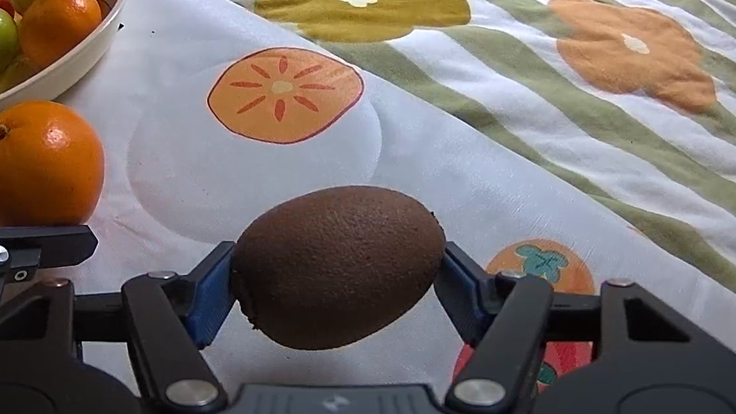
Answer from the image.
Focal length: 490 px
farther from viewpoint the brown kiwi vs the bowl - the bowl
width of the brown kiwi in scene - 5.8 centimetres
